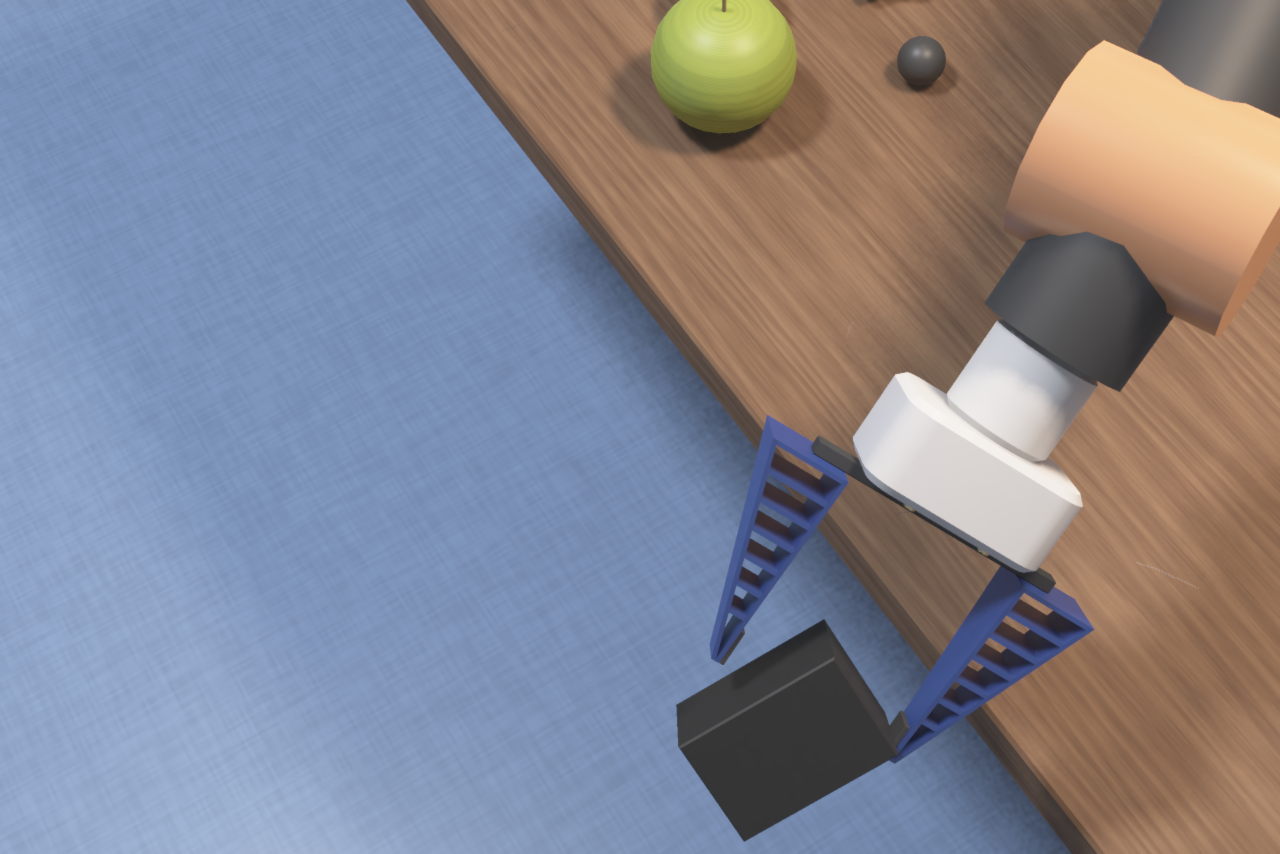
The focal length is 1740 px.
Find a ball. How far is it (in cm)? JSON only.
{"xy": [921, 60], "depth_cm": 97.5}
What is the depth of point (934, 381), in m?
0.890
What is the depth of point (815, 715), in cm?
68.4
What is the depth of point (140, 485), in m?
1.631
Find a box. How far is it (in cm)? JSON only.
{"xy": [784, 731], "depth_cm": 68.6}
